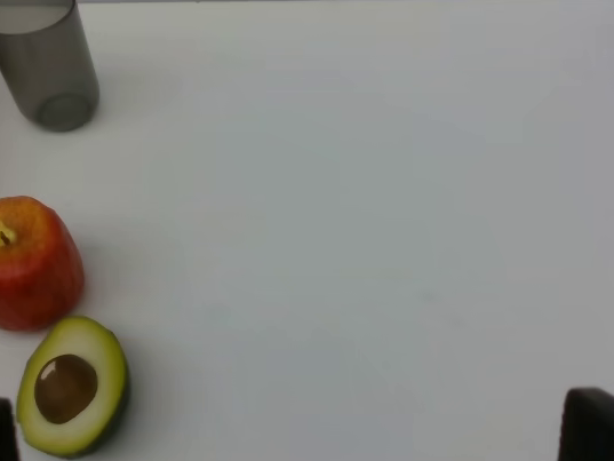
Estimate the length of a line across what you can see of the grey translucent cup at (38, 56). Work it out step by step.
Real size ≈ 6.7 cm
Endpoints: (2, 74), (84, 34)
Size in the image = √((84 - 2)² + (74 - 34)²) = 91 px
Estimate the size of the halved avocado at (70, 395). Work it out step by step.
Real size ≈ 7.6 cm
Endpoints: (44, 452), (103, 326)
Size in the image = √((103 - 44)² + (452 - 326)²) = 139 px
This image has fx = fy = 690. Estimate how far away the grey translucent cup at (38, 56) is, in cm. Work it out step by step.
Distance = focal length · real size / size in the image = 690 · 6.7 / 91 = 50.8 cm
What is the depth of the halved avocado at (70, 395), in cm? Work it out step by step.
Distance = focal length · real size / size in the image = 690 · 7.6 / 139 = 37.7 cm
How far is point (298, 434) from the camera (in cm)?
39.9
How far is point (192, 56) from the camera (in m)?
0.622
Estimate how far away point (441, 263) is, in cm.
47.1
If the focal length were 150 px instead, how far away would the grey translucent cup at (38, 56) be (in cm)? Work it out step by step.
Distance = focal length · real size / size in the image = 150 · 6.7 / 91 = 11.0 cm
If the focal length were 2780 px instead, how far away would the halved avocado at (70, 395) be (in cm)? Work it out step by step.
Distance = focal length · real size / size in the image = 2780 · 7.6 / 139 = 152.0 cm
